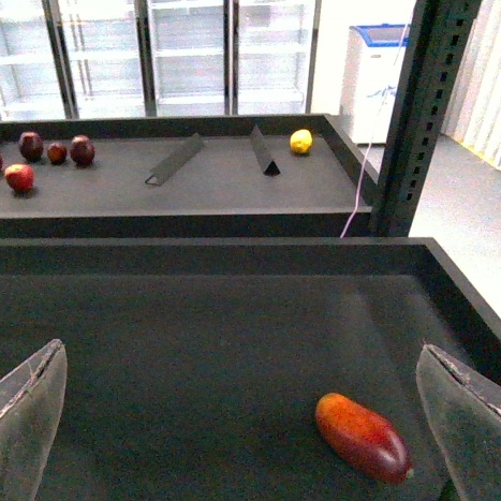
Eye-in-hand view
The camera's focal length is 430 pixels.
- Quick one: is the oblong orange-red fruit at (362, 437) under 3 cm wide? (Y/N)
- N.
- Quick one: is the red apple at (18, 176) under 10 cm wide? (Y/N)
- Y.
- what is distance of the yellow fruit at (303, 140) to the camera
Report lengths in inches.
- 52.6 in.
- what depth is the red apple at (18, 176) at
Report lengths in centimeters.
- 114.7 cm.
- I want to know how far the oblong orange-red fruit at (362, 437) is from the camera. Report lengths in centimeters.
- 47.5 cm.
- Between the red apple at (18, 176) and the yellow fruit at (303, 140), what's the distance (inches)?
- 33.2 in.
